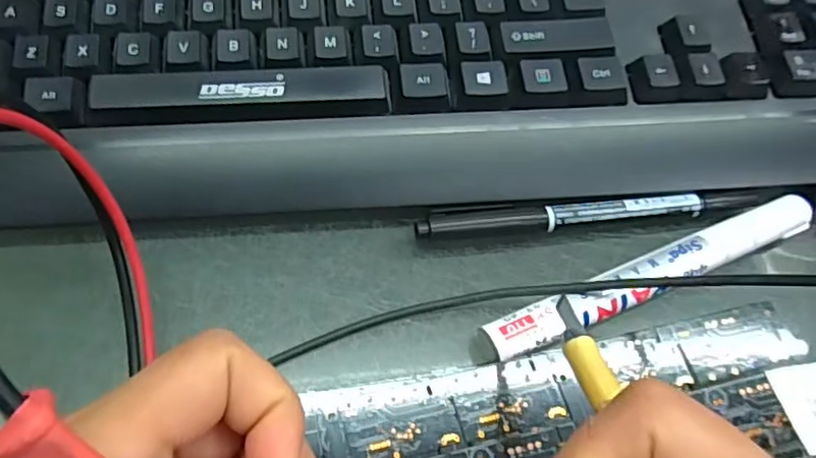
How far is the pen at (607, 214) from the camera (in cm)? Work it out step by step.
Edge pixels: (415, 228), (755, 201)
True size across the view ≈ 13.7 cm
Size in pixels = sqrt((755 - 415)^2 + (228 - 201)^2) = 341 px
Focal length ≈ 620 px
Depth = focal length * true size / size in pixels = 620 * 13.7 / 341 = 24.9 cm
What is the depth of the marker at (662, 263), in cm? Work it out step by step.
Edge pixels: (480, 351), (811, 206)
True size across the view ≈ 13.6 cm
Size in pixels = sqrt((811 - 480)^2 + (351 - 206)^2) = 361 px
Depth = focal length * true size / size in pixels = 620 * 13.6 / 361 = 23.4 cm
